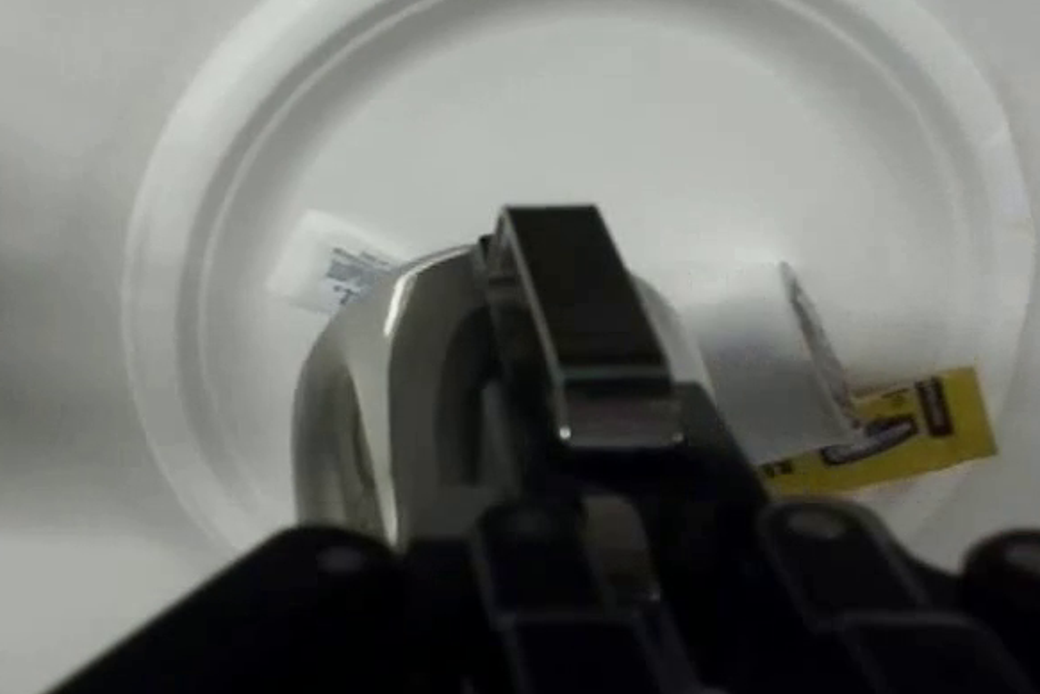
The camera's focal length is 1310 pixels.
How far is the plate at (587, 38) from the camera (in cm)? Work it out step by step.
Real span: about 21.6 cm
Edge pixels: (125, 261), (999, 104)
Apparent span = sqrt((999 - 125)^2 + (261 - 104)^2) = 888 px
Depth = focal length * real span / apparent span = 1310 * 21.6 / 888 = 31.9 cm
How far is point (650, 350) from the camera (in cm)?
15.9
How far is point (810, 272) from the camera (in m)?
0.343
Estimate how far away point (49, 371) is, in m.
0.361
